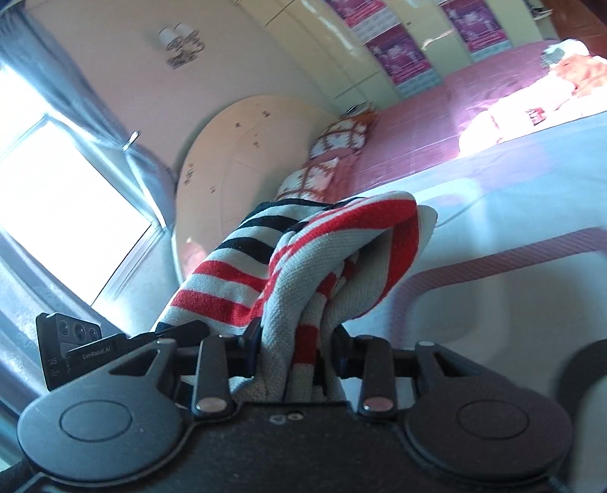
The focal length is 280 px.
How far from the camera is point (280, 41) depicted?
6.486 feet

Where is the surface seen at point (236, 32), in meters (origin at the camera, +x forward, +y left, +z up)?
(1.685, 0.482, 1.797)

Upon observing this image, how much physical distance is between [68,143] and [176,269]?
2.757ft

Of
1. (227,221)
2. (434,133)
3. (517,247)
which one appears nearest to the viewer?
(517,247)

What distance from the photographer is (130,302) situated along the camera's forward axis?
3.478ft

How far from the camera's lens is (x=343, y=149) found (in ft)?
5.20

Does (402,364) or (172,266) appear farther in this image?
(172,266)

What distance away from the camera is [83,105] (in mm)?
849

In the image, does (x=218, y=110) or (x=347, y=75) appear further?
(x=347, y=75)

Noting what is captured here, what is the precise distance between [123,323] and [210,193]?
738mm

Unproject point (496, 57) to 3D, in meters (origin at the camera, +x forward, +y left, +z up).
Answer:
(1.048, -1.205, 1.218)

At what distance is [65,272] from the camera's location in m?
0.91

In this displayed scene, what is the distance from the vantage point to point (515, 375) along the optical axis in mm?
142

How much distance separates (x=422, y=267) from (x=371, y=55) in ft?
7.77

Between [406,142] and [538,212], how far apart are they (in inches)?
45.68

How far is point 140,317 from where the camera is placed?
1077 mm

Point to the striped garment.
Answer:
(304,266)

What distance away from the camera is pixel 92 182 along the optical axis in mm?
1034

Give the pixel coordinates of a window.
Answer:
(57, 209)
